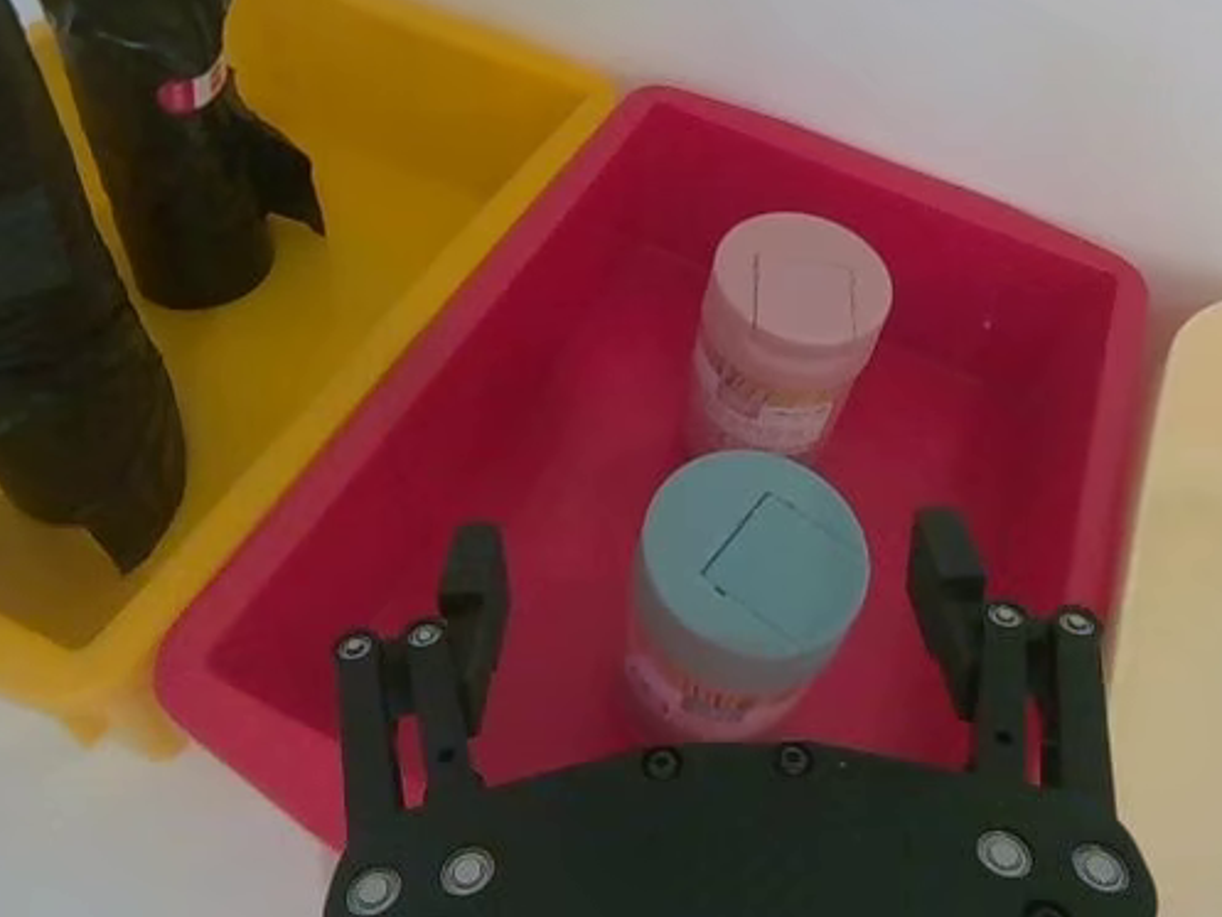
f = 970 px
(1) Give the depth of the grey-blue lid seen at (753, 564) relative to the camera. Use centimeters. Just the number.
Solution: 20.3
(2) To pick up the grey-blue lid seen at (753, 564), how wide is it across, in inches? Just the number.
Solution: 1.9
